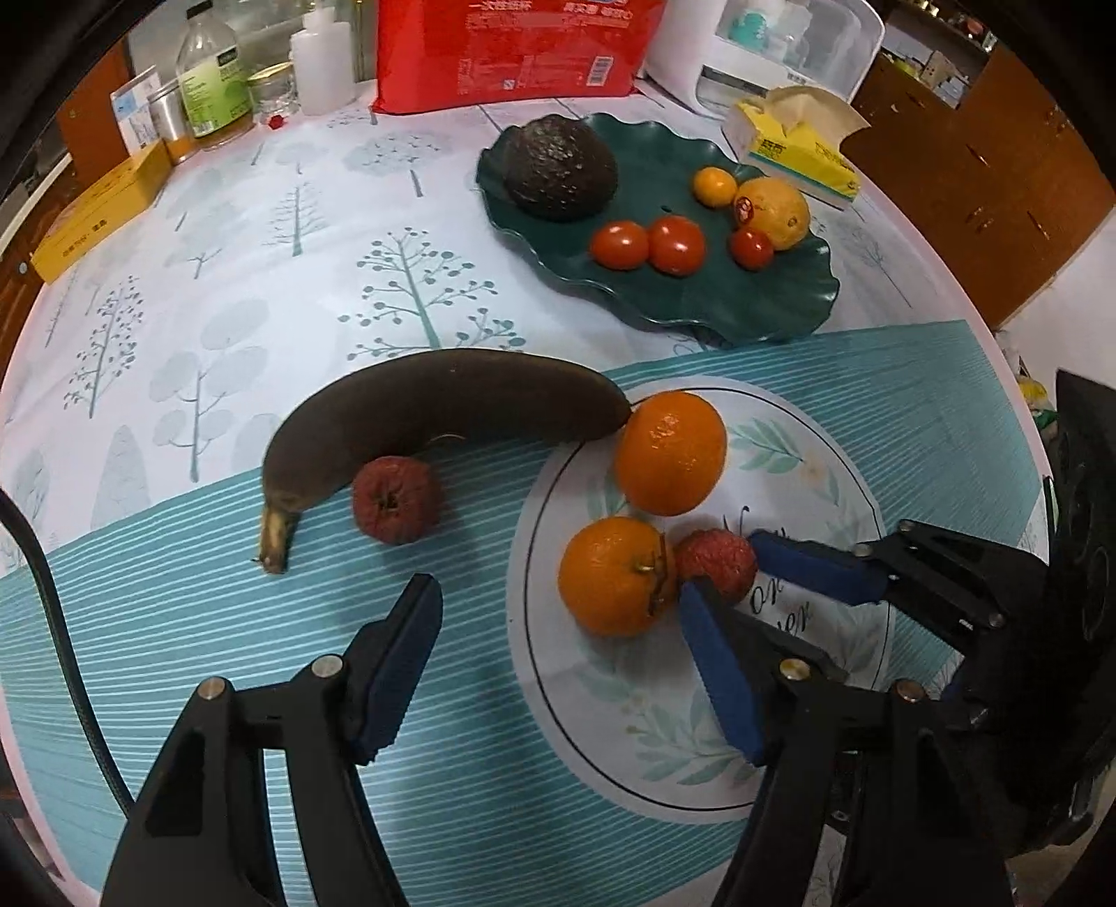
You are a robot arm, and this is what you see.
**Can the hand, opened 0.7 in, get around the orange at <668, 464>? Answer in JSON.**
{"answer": false}

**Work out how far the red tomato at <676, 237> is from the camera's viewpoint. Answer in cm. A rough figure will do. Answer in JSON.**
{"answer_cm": 19}

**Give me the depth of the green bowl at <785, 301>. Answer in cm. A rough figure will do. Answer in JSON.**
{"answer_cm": 22}

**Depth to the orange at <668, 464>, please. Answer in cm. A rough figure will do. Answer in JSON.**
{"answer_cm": 13}

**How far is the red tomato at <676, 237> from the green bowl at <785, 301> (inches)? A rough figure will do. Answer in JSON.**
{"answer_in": 3}

